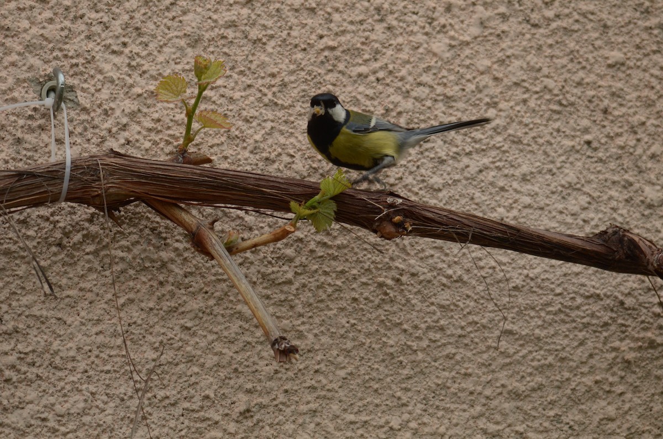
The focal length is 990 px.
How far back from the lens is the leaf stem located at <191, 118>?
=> 68.9 cm
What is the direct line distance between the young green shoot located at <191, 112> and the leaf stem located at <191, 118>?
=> 0.5 cm
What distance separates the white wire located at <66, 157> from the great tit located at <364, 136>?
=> 22.4 cm
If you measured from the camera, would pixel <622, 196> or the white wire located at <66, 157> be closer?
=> the white wire located at <66, 157>
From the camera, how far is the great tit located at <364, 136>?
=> 77.0 cm
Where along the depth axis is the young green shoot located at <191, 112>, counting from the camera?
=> 68.8 cm
